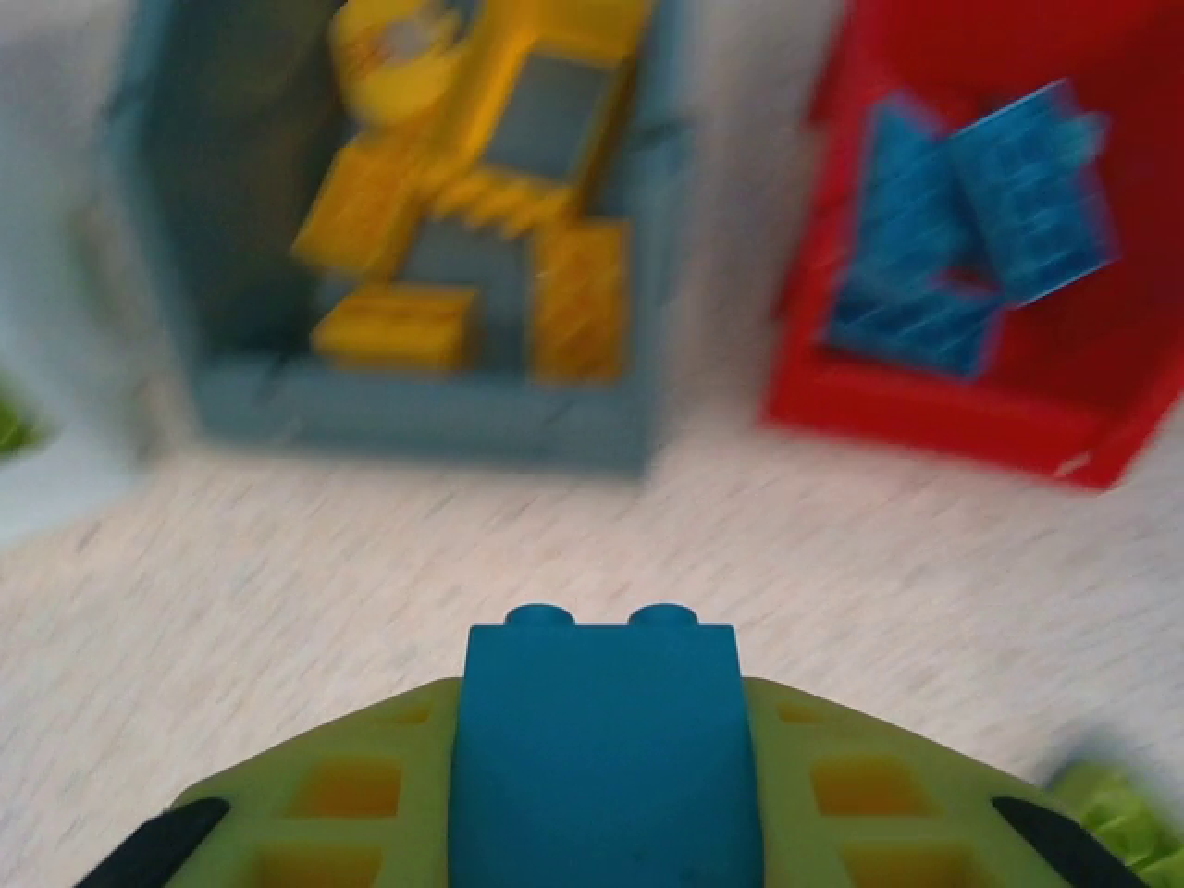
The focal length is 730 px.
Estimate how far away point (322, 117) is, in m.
0.290
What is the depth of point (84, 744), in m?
0.263
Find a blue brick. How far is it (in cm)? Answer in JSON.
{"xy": [605, 772], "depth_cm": 7.1}
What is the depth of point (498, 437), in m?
0.231
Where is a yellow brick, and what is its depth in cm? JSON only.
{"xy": [404, 324], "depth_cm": 25.9}
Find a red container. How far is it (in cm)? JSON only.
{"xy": [1083, 380], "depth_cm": 25.1}
